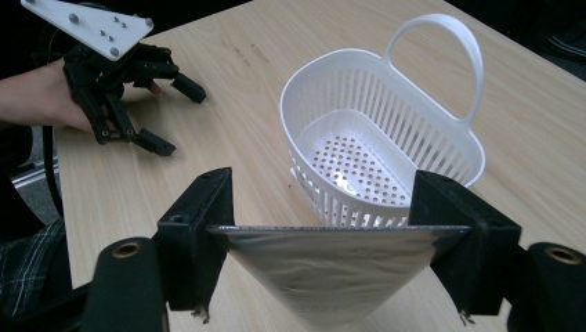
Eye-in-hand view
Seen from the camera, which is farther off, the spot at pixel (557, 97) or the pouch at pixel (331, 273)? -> the spot at pixel (557, 97)
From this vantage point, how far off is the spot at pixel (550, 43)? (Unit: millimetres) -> 1336 millimetres
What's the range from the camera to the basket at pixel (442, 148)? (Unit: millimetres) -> 238 millimetres
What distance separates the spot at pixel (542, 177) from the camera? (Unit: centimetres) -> 29.8 centimetres
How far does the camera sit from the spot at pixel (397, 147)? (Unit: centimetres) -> 29.1 centimetres
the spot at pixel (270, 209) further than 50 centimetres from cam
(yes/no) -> no
